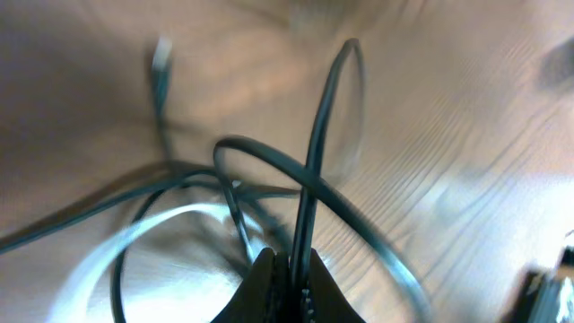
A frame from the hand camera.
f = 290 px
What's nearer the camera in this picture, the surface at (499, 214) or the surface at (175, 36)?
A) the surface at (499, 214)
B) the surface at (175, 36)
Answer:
B
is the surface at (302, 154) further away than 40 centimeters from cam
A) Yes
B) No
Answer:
B
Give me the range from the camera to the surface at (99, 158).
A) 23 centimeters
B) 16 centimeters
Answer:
B
